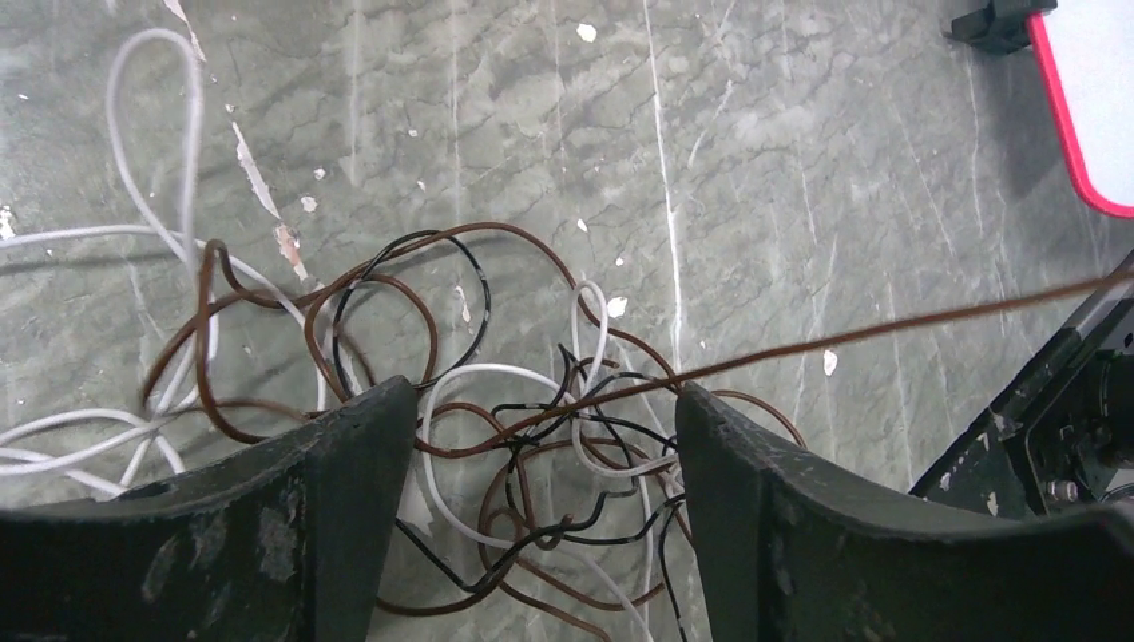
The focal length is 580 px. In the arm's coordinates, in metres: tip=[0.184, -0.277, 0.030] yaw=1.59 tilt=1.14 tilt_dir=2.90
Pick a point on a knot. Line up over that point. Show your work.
Knot: pixel (534, 425)
Where the gripper would land: (506, 396)
Error right in the image ≈ 0.009 m
Error up in the image ≈ -0.008 m
Image right, in the arm's axes = (cos(yaw), sin(yaw)) = (cos(1.59), sin(1.59)) = (-0.019, 1.000)
Image up, in the arm's axes = (-sin(yaw), cos(yaw)) = (-1.000, -0.019)
Move = error right × image right + error up × image up = 0.009 × (-0.019, 1.000) + (-0.008) × (-1.000, -0.019) = (0.008, 0.009) m
New position = tip + move = (0.184, -0.277) + (0.008, 0.009) = (0.192, -0.268) m
Length of the move = √(0.008² + 0.009²) = 0.012 m
Lined up before the move (within 0.02 m)? 0.012 < 0.02, so yes
